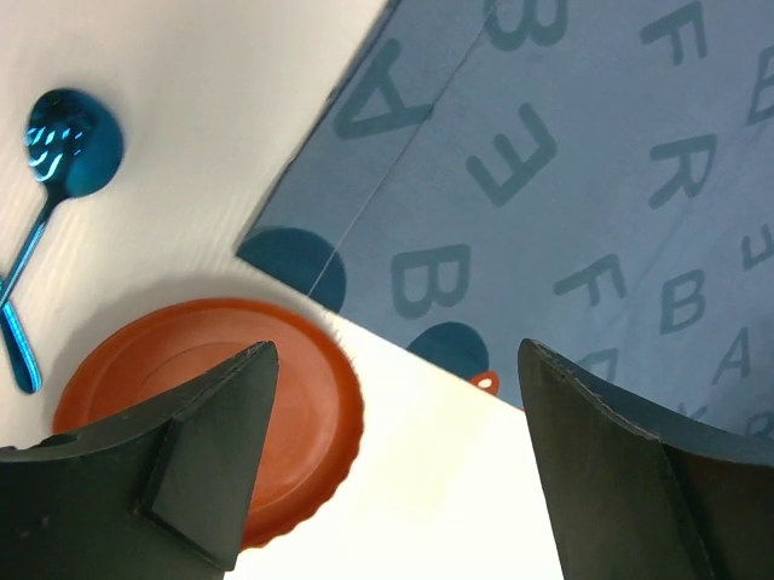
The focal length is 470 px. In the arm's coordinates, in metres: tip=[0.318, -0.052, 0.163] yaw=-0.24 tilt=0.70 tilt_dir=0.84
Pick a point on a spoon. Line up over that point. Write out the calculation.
Spoon: at (74, 139)
Going straight down, the gripper lands at: (307, 263)
Offset right in the image ≈ -0.105 m
Offset up in the image ≈ 0.069 m
Image right, in the arm's axes = (cos(yaw), sin(yaw)) = (cos(-0.24), sin(-0.24)) = (0.971, -0.238)
Image up, in the arm's axes = (-sin(yaw), cos(yaw)) = (0.238, 0.971)
Move = offset right × image right + offset up × image up = -0.105 × (0.971, -0.238) + 0.069 × (0.238, 0.971) = (-0.086, 0.092) m
Target = tip + move = (0.318, -0.052) + (-0.086, 0.092) = (0.232, 0.040) m
Distance to move = √((-0.086)² + 0.092²) = 0.126 m
Already lined up (within 0.02 m)? 0.126 ≥ 0.02, so no
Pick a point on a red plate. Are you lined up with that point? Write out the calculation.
Red plate: at (167, 347)
Going straight down, the gripper lands at: (307, 263)
Offset right in the image ≈ -0.082 m
Offset up in the image ≈ -0.044 m
Image right, in the arm's axes = (cos(yaw), sin(yaw)) = (cos(-0.24), sin(-0.24)) = (0.971, -0.238)
Image up, in the arm's axes = (-sin(yaw), cos(yaw)) = (0.238, 0.971)
Move = offset right × image right + offset up × image up = -0.082 × (0.971, -0.238) + (-0.044) × (0.238, 0.971) = (-0.090, -0.023) m
Target = tip + move = (0.318, -0.052) + (-0.090, -0.023) = (0.228, -0.075) m
Distance to move = √((-0.090)² + (-0.023)²) = 0.093 m
Lined up (within 0.02 m)? 0.093 ≥ 0.02, so no
